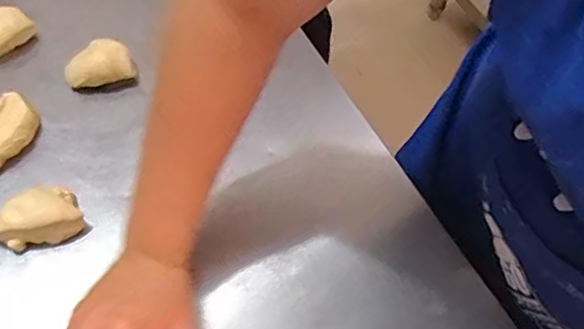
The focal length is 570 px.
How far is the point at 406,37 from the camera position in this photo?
0.57 meters

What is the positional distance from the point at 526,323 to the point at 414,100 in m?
0.24

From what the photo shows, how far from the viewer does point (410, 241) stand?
0.54 meters

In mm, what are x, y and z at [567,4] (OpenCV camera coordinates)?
(108, -63, 234)

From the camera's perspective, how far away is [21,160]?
543mm

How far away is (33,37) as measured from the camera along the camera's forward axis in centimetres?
62.8

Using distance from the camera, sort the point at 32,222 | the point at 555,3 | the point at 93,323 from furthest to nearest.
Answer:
1. the point at 32,222
2. the point at 93,323
3. the point at 555,3

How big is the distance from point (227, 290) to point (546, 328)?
291 mm

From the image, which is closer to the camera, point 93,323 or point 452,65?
point 93,323

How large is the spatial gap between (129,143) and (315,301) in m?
0.24

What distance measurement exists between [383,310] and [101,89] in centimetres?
36.0

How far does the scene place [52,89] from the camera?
59.3 centimetres

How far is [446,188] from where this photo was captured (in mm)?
544

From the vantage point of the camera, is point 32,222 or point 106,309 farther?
point 32,222

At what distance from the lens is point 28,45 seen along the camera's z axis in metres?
0.63

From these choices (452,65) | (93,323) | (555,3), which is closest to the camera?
(555,3)

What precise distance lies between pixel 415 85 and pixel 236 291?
27.8cm

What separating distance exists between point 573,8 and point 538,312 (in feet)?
1.15

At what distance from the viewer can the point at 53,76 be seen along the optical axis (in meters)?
0.60

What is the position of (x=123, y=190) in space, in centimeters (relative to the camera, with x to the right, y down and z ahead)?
(-16.0, 2.5, 53.3)

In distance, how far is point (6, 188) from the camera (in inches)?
20.58

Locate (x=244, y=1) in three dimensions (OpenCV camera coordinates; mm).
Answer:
(-32, -109, 387)

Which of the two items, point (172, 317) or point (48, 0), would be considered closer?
point (172, 317)
